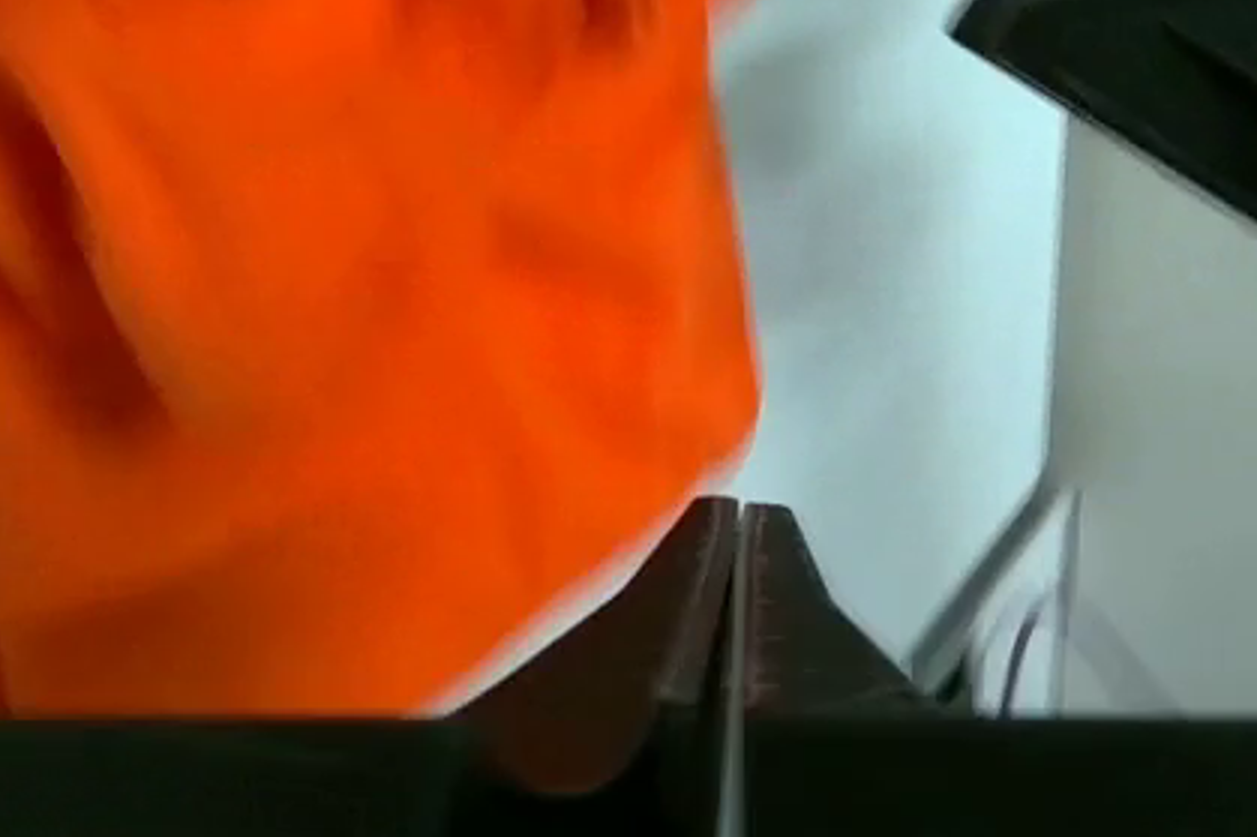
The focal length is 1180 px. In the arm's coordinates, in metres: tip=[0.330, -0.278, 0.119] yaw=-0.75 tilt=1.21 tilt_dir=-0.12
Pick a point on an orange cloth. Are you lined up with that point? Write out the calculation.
Orange cloth: at (295, 295)
Going straight down, the gripper lands at: (239, 428)
Offset right in the picture ≈ 0.011 m
Offset up in the picture ≈ 0.019 m
Picture right, in the arm's axes = (cos(yaw), sin(yaw)) = (cos(-0.75), sin(-0.75)) = (0.732, -0.682)
Picture up, in the arm's axes = (-sin(yaw), cos(yaw)) = (0.682, 0.732)
Move = offset right × picture right + offset up × picture up = 0.011 × (0.732, -0.682) + 0.019 × (0.682, 0.732) = (0.021, 0.006) m
Goal = tip + move = (0.330, -0.278) + (0.021, 0.006) = (0.351, -0.272) m
Distance to move = √(0.021² + 0.006²) = 0.022 m
Lined up (within 0.02 m)? 0.022 ≥ 0.02, so no
